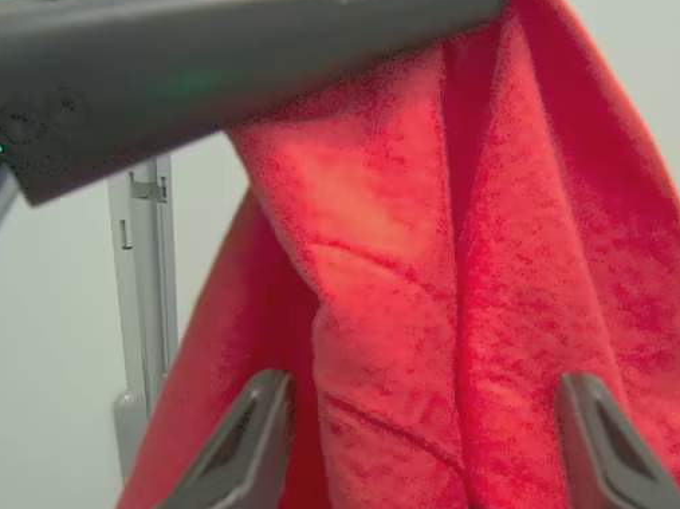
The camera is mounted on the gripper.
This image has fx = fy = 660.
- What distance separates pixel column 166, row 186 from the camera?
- 33.6 inches
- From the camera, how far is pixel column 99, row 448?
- 31.3 inches
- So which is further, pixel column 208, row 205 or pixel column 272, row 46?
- Pixel column 208, row 205
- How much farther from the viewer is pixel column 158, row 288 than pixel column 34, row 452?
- 6.4 inches
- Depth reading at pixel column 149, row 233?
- 34.0 inches
